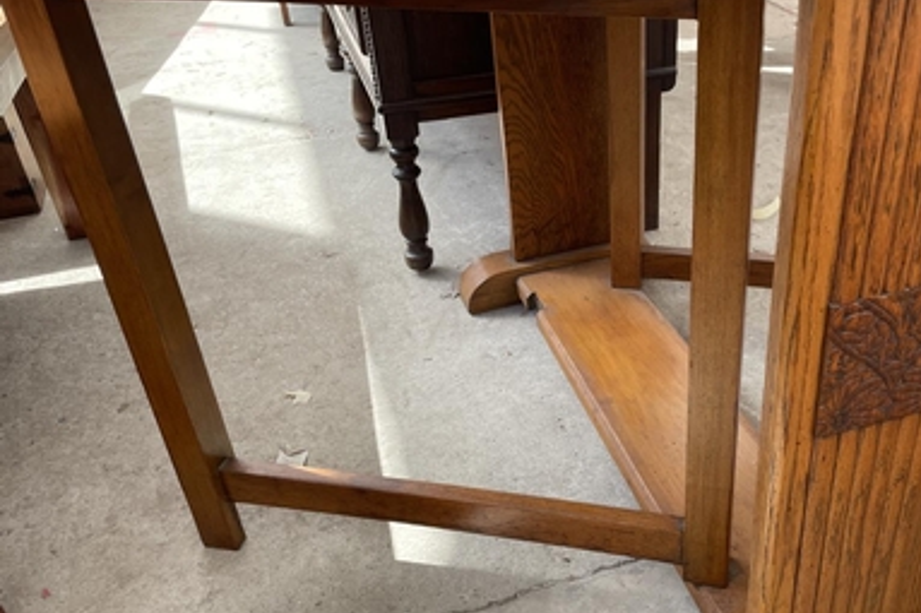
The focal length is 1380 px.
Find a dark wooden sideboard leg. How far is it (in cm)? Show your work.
Pixel: (410, 193)
Opposite edges: (400, 116), (422, 268)
Size in pixels = √((422 − 400)² + (268 − 116)²) = 154 px
Real size ≈ 24.0 cm
Distance = focal length × real size / size in pixels = 1380 × 24.0 / 154 = 215.1 cm
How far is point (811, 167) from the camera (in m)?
1.084
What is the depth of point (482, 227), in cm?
247.7
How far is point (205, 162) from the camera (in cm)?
278.6
